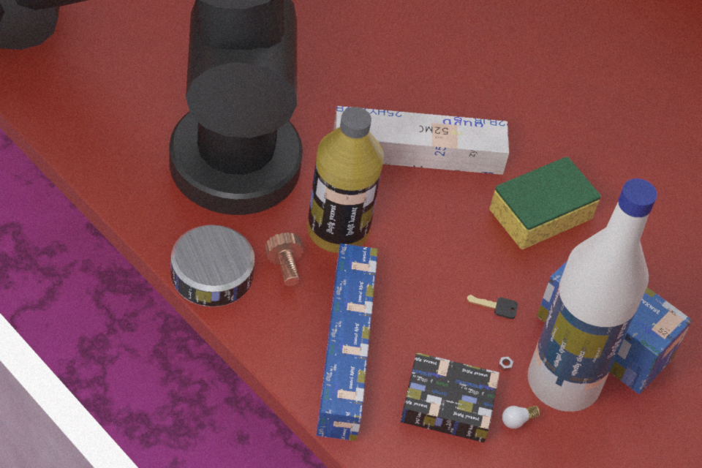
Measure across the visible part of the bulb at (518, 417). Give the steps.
Real span ≈ 3.6 cm
Endpoints: (502, 417), (537, 417)
Span in the image = 537 - 502 = 35 px
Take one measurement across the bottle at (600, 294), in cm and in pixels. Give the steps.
Real span ≈ 7.4 cm
Endpoints: (561, 280), (637, 308)
Span in the image = √((637 - 561)² + (308 - 280)²) = 81 px
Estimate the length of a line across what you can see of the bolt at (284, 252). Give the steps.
Real span ≈ 5.7 cm
Endpoints: (280, 233), (293, 285)
Span in the image = √((293 - 280)² + (285 - 233)²) = 54 px
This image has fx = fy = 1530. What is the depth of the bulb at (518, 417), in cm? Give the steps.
Depth = focal length · real span / span in the image = 1530 · 3.6 / 35 = 157.4 cm
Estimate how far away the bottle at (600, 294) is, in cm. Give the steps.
Depth = focal length · real span / span in the image = 1530 · 7.4 / 81 = 139.8 cm
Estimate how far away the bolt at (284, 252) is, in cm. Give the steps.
Depth = focal length · real span / span in the image = 1530 · 5.7 / 54 = 161.5 cm
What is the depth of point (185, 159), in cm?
163.8
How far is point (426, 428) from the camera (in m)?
1.504
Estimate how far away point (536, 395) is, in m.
1.542
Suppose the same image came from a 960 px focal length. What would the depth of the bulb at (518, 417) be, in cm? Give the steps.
Depth = focal length · real span / span in the image = 960 · 3.6 / 35 = 98.7 cm
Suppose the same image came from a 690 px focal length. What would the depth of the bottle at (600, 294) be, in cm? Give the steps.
Depth = focal length · real span / span in the image = 690 · 7.4 / 81 = 63.0 cm
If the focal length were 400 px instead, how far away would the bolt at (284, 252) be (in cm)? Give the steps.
Depth = focal length · real span / span in the image = 400 · 5.7 / 54 = 42.2 cm
